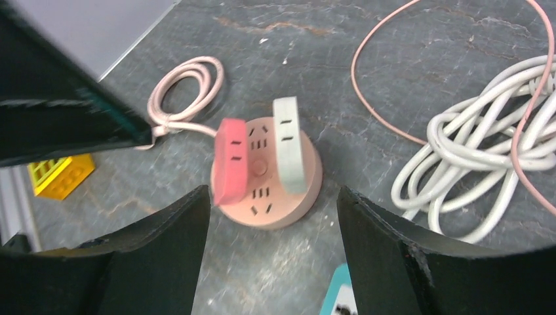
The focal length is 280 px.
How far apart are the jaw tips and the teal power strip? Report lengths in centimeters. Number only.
9.6
